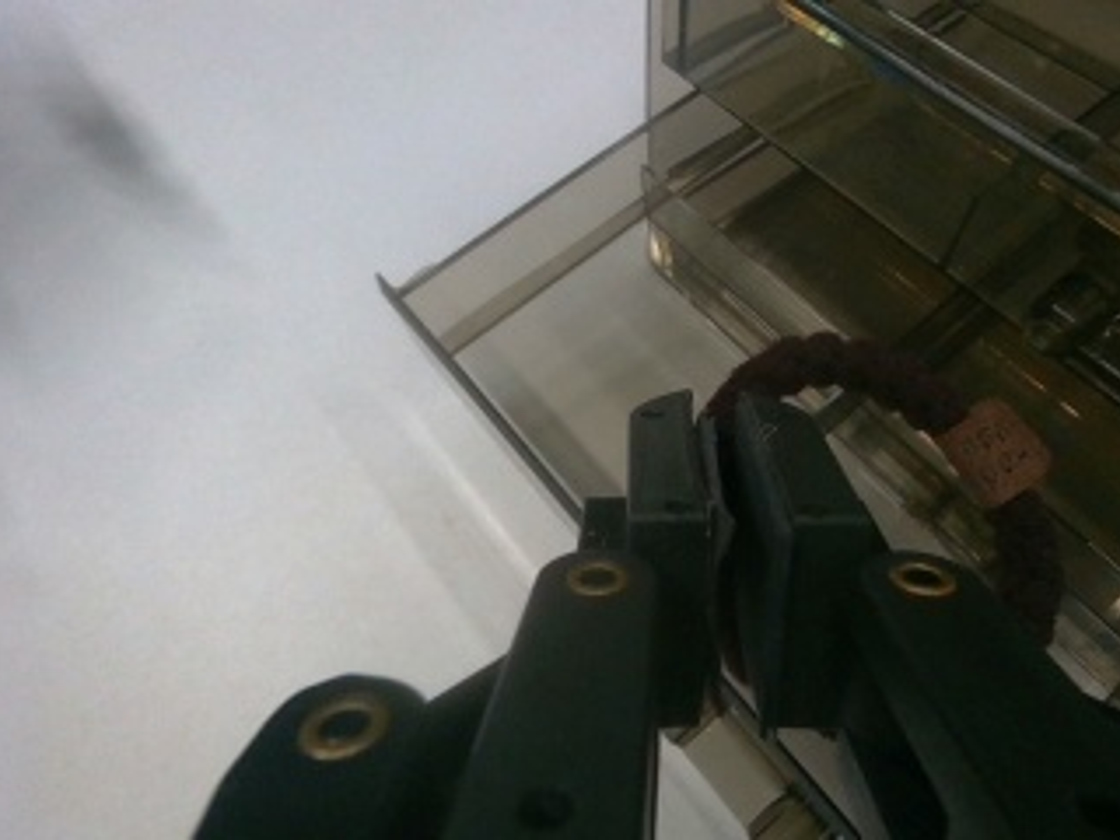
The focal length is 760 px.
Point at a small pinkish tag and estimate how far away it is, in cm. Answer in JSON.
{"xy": [999, 453], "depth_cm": 9.3}
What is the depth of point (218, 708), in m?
0.172
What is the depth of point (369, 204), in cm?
24.6
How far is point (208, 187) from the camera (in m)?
0.251
